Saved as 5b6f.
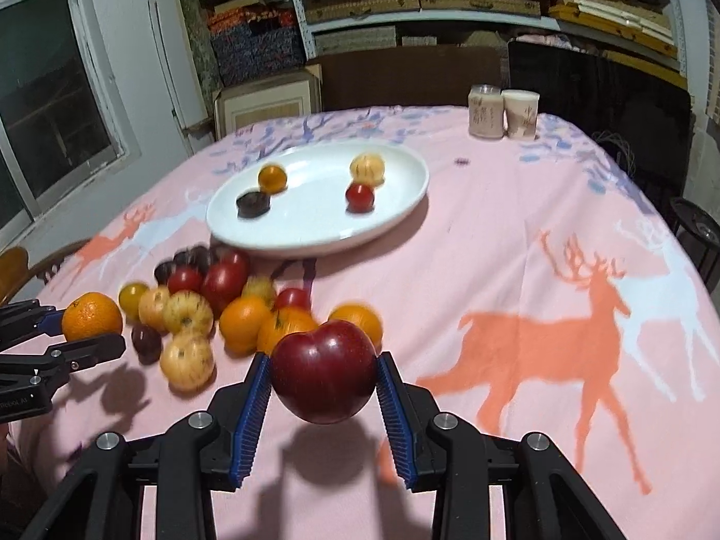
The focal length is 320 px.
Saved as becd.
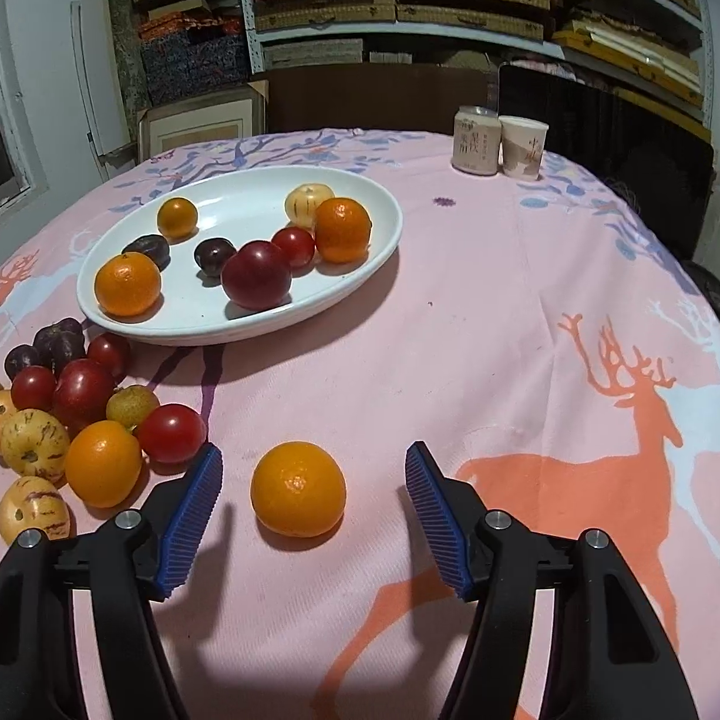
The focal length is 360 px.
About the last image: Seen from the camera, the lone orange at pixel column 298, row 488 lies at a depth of 0.118m.
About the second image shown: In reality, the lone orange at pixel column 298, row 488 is 0.035m wide.
